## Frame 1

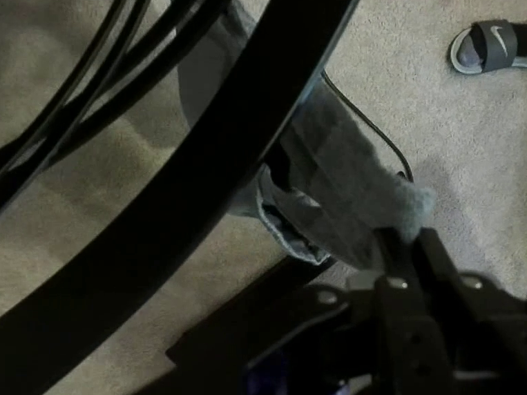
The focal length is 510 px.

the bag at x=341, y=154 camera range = 7.1 in
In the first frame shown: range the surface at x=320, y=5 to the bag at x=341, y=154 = 2.1 in
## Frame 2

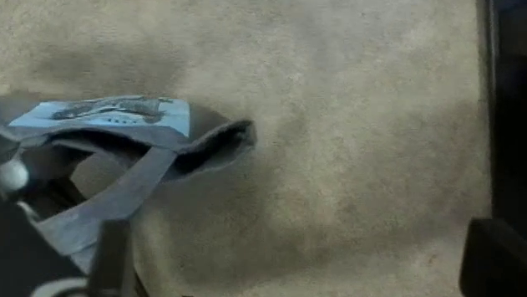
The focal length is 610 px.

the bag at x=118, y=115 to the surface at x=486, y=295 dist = 22.8 in
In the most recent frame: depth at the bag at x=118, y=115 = 27.0 in
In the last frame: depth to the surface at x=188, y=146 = 24.8 in
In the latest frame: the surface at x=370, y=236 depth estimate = 53.8 in
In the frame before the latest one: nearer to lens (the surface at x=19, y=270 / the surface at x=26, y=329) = the surface at x=26, y=329
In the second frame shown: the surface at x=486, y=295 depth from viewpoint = 6.1 in
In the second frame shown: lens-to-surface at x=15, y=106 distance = 26.9 in
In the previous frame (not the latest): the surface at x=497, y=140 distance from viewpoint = 54.1 in
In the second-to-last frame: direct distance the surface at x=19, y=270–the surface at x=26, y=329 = 40.8 in
